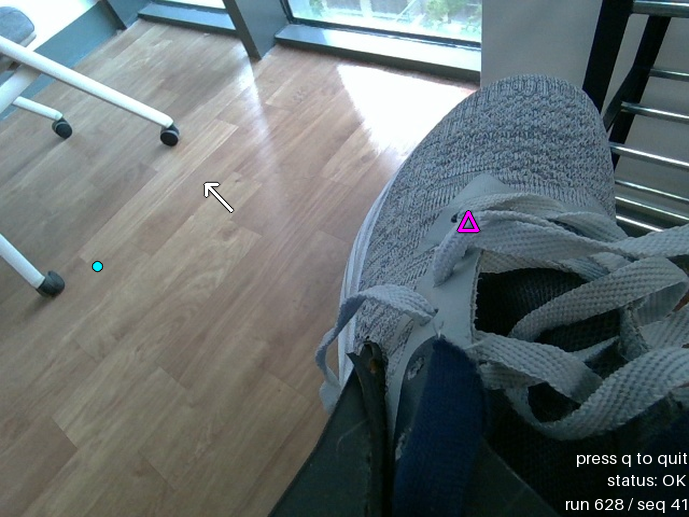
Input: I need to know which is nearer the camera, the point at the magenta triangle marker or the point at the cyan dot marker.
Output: The point at the magenta triangle marker.
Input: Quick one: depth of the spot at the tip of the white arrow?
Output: About 1.141 m.
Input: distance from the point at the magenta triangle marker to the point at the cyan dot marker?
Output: About 1.186 m.
